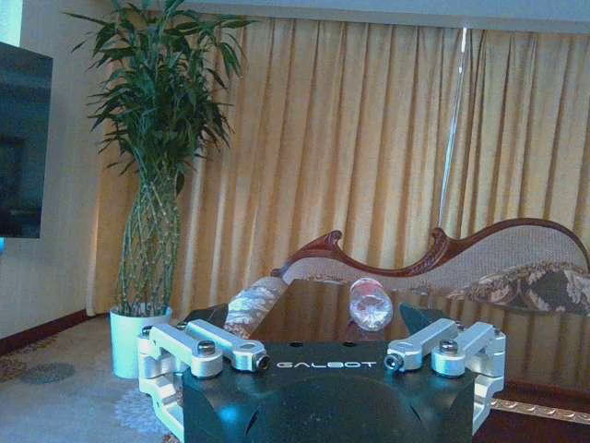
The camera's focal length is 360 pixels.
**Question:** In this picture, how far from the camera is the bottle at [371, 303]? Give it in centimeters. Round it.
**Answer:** 54 centimeters.

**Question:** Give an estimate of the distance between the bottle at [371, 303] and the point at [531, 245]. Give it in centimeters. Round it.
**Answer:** 177 centimeters.

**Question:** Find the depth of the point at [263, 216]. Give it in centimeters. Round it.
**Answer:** 263 centimeters.

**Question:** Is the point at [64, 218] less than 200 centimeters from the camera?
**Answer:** Nope.

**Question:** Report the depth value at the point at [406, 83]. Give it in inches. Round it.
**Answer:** 99 inches.

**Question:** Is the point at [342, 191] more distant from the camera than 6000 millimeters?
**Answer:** Nope.

